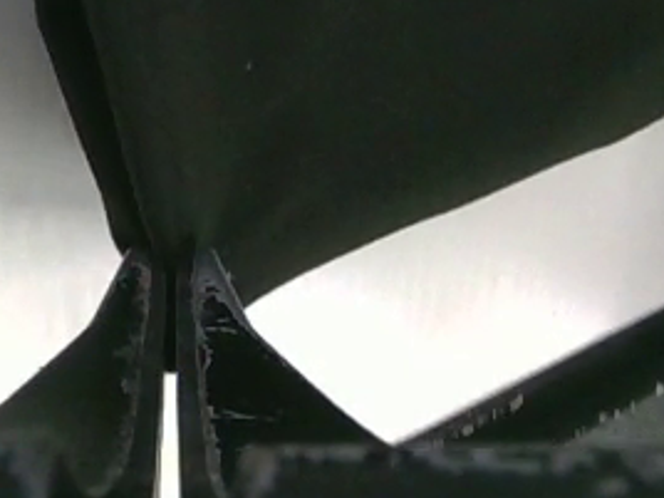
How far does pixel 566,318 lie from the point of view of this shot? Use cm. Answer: That's 29.9 centimetres.
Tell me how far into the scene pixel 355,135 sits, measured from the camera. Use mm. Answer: That's 177 millimetres.
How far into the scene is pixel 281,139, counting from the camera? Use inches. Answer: That's 6.5 inches.
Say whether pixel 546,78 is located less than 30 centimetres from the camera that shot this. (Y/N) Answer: Y
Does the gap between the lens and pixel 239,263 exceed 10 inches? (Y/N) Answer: N
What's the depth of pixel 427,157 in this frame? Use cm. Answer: Maybe 19.3 centimetres.
